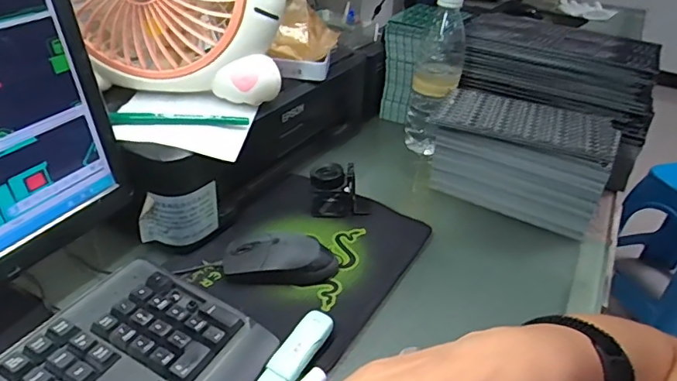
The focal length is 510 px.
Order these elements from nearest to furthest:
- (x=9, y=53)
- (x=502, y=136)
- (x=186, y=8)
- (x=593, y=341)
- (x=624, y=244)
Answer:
1. (x=593, y=341)
2. (x=186, y=8)
3. (x=502, y=136)
4. (x=9, y=53)
5. (x=624, y=244)

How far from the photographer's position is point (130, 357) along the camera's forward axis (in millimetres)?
386

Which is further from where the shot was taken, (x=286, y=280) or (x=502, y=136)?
(x=502, y=136)

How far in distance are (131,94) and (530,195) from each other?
461 millimetres

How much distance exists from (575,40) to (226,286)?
0.54m

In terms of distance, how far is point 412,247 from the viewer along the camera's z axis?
56.0 cm

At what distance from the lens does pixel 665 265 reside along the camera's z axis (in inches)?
62.35

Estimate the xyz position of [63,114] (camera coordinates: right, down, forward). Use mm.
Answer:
(-227, -63, 420)

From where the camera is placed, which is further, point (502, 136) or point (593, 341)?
point (502, 136)

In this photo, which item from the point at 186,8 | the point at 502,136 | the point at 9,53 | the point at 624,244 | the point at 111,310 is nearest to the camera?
the point at 111,310

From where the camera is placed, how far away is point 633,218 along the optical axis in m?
1.42

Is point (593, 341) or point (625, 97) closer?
point (593, 341)

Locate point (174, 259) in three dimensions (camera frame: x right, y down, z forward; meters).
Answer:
(-0.170, 0.072, 0.528)

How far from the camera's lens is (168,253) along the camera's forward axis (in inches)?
20.94

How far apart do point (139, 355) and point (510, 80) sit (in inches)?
21.48

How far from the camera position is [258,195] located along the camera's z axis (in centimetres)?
60.3

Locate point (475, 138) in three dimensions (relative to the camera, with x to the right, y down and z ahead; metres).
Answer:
(0.157, -0.060, 0.583)

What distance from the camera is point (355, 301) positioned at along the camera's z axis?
48.4cm

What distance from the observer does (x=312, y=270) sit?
0.51 metres

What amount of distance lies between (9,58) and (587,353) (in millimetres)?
696

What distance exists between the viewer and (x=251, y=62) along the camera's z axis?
1.704 ft

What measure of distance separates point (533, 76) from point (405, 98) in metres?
0.20

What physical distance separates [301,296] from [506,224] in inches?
11.11
